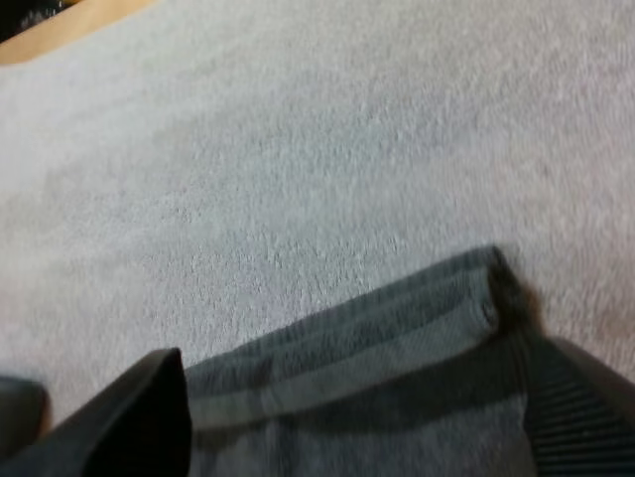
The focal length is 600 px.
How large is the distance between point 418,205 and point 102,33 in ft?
1.307

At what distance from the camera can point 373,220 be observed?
34.8cm

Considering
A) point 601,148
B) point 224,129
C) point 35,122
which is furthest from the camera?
point 35,122

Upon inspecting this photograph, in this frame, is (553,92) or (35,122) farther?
(35,122)

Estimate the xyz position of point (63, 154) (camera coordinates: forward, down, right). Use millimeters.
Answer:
(562, -86, -240)

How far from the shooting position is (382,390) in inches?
11.90

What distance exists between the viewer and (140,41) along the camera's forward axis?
53.5cm

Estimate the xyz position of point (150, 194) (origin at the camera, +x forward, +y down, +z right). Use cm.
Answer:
(47.4, -4.2, -13.6)

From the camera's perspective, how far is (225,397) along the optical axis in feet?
1.144

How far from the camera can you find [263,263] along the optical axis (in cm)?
39.0

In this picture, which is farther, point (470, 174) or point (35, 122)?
point (35, 122)

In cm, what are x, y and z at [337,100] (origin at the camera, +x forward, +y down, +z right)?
(38.6, -9.4, 0.8)

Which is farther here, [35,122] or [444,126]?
[35,122]

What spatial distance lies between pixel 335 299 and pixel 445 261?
72 mm

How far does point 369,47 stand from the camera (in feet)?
1.248

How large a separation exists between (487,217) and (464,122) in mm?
56

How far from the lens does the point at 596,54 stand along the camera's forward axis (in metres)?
0.290

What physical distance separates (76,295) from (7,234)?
0.144m

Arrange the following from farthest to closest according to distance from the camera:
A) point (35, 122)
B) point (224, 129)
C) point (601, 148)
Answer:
1. point (35, 122)
2. point (224, 129)
3. point (601, 148)

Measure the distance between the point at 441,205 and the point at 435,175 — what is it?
18 mm

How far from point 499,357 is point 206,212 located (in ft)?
0.785

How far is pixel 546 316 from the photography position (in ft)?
0.907

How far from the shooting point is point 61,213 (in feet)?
1.768
